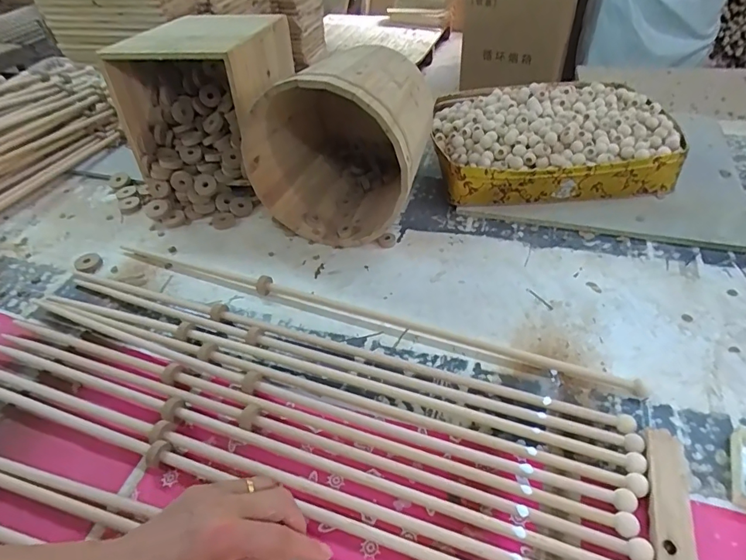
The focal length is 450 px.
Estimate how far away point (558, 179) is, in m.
0.709
